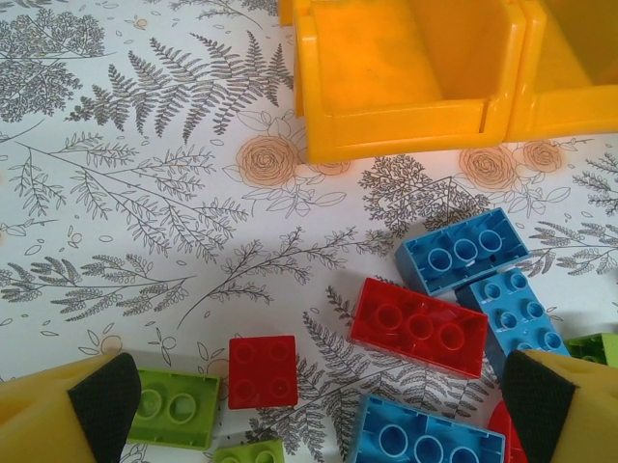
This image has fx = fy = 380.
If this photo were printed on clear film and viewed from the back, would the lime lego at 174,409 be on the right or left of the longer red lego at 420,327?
right
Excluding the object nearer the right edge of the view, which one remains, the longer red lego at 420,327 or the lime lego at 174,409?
the lime lego
